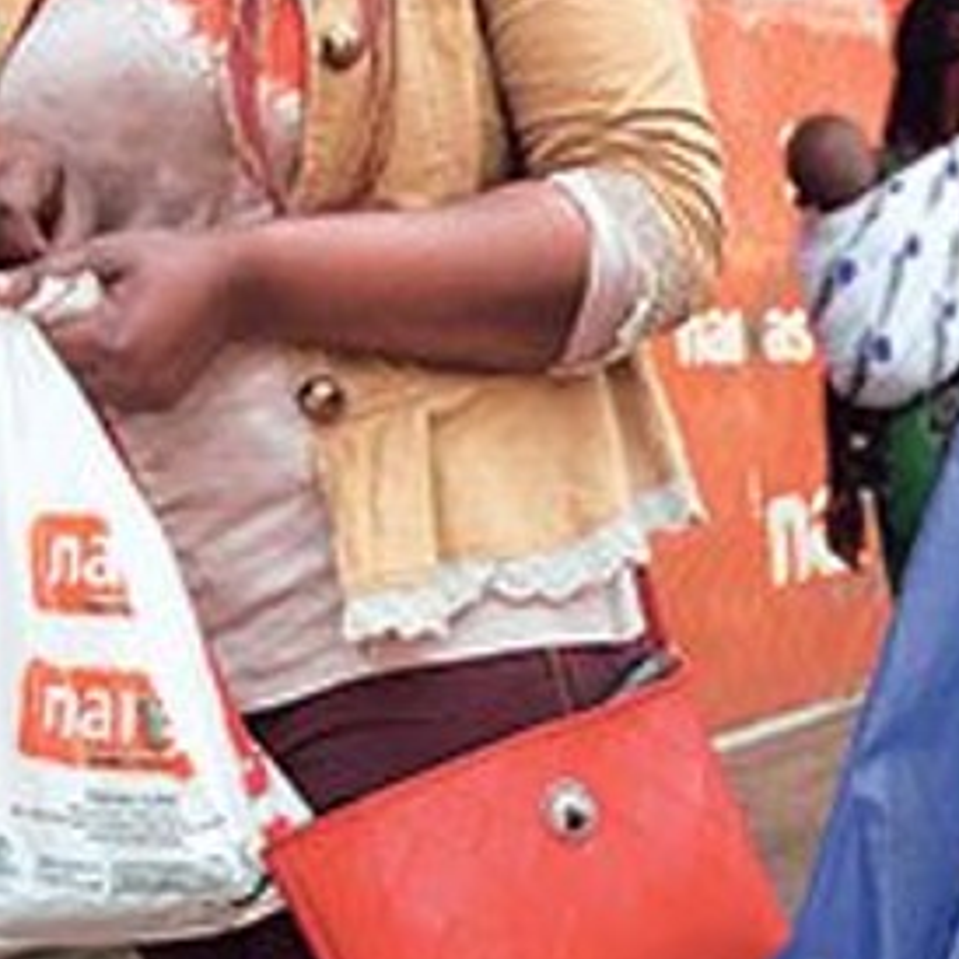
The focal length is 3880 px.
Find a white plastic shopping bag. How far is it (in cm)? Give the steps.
Position in the image: (54, 701)
Edges: (19, 316), (82, 939)
Size in pixels = √((82 - 19)² + (939 - 316)²) = 626 px
Real size ≈ 33.0 cm
Distance = focal length × real size / size in pixels = 3880 × 33.0 / 626 = 204.5 cm
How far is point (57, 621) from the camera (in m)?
2.05
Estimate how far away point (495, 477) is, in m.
2.19
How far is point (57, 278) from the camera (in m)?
2.07
